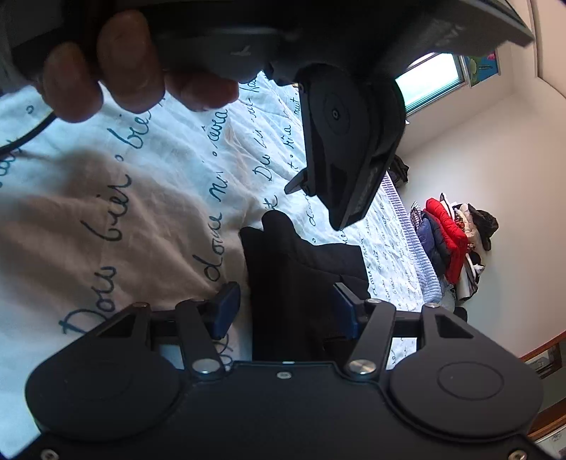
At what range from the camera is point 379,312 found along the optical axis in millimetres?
85

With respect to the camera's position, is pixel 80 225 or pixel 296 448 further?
pixel 80 225

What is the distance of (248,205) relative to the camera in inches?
8.98

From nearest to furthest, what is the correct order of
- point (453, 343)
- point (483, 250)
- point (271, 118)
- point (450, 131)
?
point (453, 343) < point (271, 118) < point (483, 250) < point (450, 131)

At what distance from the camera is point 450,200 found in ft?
7.995

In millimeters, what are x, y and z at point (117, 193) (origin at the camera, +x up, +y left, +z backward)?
(20, 92, -124)

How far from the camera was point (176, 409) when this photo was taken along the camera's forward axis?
0.041 meters

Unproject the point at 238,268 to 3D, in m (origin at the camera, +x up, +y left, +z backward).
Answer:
(-0.027, 0.032, -0.181)

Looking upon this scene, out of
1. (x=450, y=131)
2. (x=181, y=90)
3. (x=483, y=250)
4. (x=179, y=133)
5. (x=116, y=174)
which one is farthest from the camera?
(x=450, y=131)

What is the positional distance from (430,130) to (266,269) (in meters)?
3.286

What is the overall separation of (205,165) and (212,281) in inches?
3.79

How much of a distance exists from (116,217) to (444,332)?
156 mm

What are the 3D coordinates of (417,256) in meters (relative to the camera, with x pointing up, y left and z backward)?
(-0.130, -0.635, -1.143)

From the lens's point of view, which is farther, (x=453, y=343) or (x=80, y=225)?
(x=80, y=225)

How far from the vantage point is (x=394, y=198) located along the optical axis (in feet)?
4.278

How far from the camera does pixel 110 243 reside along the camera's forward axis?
0.111 m

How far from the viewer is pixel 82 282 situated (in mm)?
91

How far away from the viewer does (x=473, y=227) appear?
5.992 feet

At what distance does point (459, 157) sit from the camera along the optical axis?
2.496 metres

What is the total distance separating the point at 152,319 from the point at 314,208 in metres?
0.282

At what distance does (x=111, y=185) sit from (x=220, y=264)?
86 mm

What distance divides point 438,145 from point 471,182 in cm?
65.1

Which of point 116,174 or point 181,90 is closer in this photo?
point 181,90
